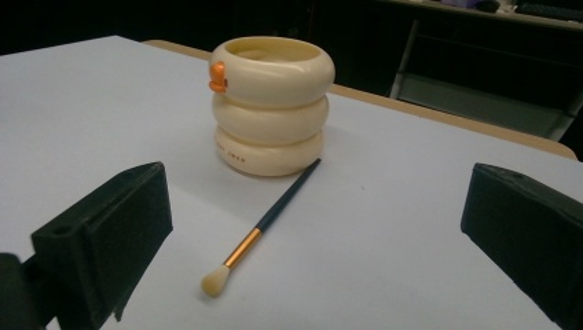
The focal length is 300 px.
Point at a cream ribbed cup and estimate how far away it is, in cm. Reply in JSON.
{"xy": [271, 103], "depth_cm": 21.7}
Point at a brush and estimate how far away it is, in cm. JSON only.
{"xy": [266, 224], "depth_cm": 20.9}
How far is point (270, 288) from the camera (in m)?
0.177
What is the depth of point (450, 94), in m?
1.520
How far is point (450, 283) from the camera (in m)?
0.188
